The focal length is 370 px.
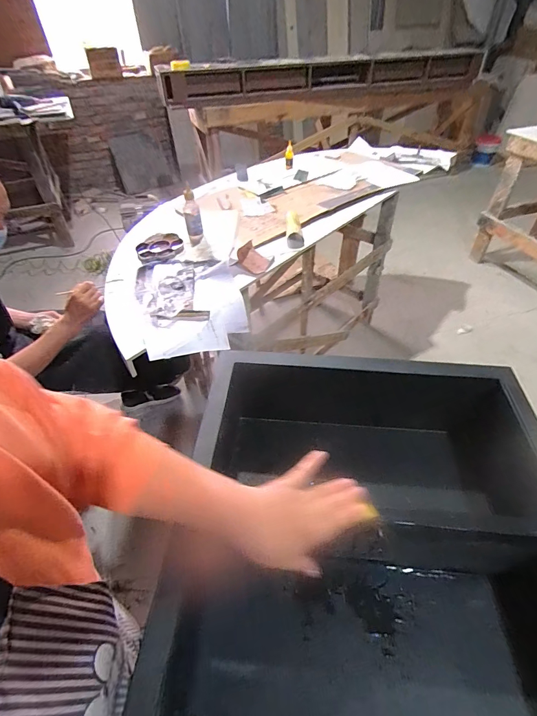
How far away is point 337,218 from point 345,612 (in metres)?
1.233

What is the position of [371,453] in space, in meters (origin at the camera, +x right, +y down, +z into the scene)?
(0.207, 0.191, 0.736)

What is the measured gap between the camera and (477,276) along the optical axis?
244.0 centimetres

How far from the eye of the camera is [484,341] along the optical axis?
6.632 feet

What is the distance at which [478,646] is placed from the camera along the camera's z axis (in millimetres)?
491

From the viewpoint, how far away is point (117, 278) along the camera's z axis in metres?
1.066

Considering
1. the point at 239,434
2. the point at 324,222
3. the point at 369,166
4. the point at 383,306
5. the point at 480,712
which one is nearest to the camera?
the point at 480,712

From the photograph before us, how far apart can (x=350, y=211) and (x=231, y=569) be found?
49.78 inches

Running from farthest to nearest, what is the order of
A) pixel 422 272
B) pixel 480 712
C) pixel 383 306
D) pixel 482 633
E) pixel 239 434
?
pixel 422 272 > pixel 383 306 > pixel 239 434 > pixel 482 633 > pixel 480 712

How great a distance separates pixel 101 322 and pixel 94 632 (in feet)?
3.838

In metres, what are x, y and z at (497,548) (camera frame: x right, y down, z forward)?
(0.296, 0.246, 0.474)

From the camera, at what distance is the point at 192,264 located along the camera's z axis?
1.120 metres

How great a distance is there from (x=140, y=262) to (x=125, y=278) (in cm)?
8.7

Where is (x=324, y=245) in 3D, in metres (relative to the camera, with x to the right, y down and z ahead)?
(0.359, -0.719, 2.356)

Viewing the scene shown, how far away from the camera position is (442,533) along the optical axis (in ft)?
1.525

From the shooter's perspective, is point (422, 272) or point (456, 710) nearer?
point (456, 710)

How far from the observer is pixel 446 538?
47.0 cm

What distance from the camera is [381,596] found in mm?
533

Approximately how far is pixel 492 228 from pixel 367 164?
1.278 meters

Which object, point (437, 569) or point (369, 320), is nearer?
point (437, 569)

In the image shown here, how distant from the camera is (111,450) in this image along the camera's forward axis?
1.241ft

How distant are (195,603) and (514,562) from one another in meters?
0.443

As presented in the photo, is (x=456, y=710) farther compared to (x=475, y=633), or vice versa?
(x=475, y=633)
